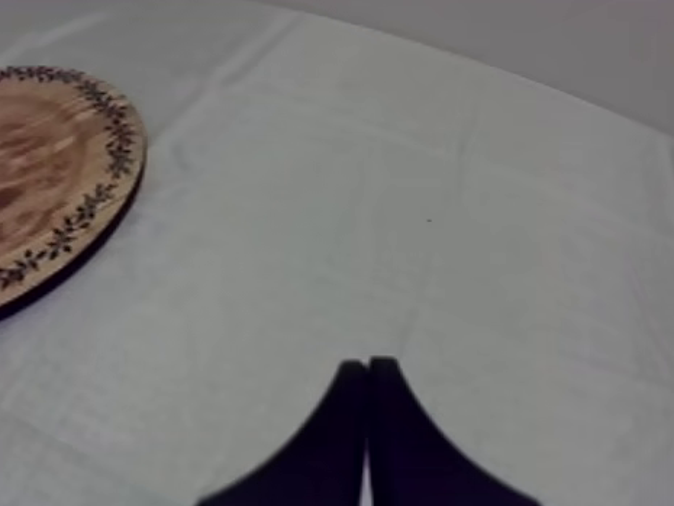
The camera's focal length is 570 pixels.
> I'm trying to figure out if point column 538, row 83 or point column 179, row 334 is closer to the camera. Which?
point column 179, row 334
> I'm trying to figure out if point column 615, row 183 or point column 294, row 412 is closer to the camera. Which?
point column 294, row 412
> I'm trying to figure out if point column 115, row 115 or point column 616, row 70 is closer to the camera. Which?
point column 115, row 115
